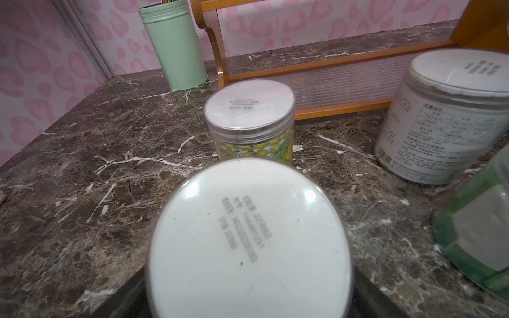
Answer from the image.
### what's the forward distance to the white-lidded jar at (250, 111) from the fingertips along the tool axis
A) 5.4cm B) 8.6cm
B) 8.6cm

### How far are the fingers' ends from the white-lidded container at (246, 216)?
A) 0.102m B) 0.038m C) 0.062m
B) 0.038m

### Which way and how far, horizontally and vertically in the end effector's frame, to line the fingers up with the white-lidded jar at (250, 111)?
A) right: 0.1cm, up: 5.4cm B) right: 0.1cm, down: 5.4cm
A) right: 0.1cm, up: 5.4cm

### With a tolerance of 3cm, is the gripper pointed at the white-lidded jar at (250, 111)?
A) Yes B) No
B) No

